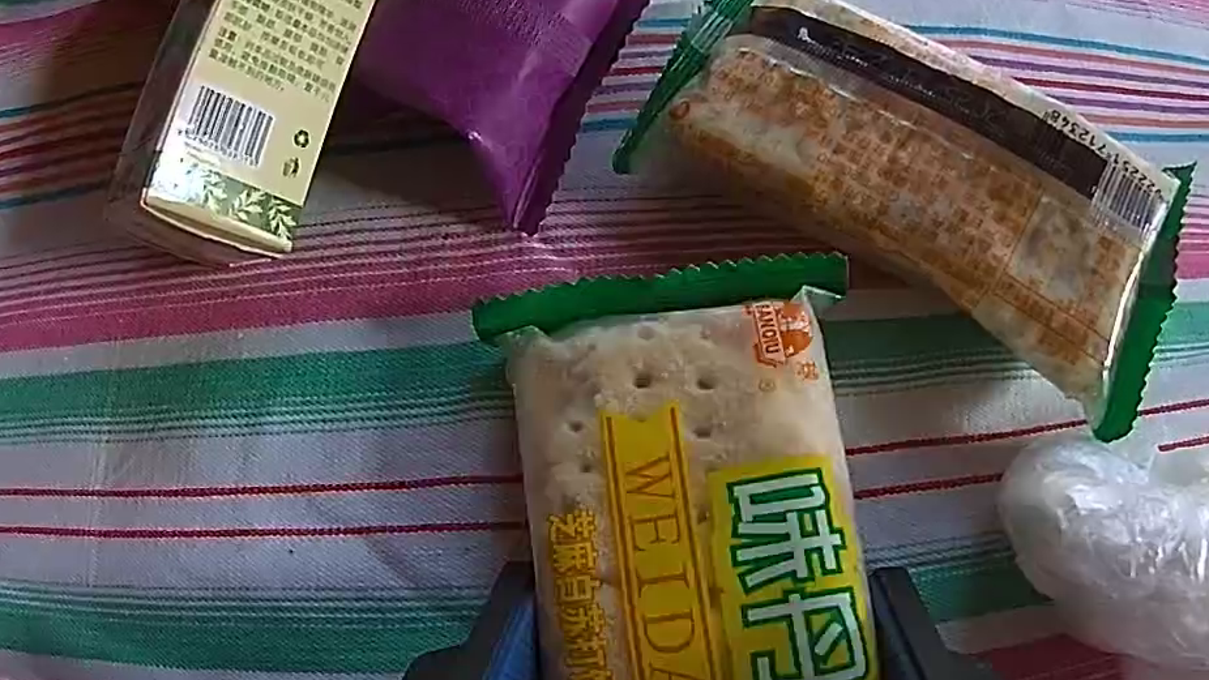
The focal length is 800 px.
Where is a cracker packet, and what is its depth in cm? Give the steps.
Pixel: (709, 664)
Edge pixels: (540, 635), (865, 590)
Size in pixels = sqrt((865 - 540)**2 + (635 - 590)**2) = 328 px
True size ~ 4.5 cm
Distance = focal length * true size / size in pixels = 800 * 4.5 / 328 = 11.0 cm
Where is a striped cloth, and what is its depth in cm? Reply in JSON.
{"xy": [71, 499], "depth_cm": 11.7}
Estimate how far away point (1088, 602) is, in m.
0.11
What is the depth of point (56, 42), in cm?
15.6
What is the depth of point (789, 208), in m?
0.14
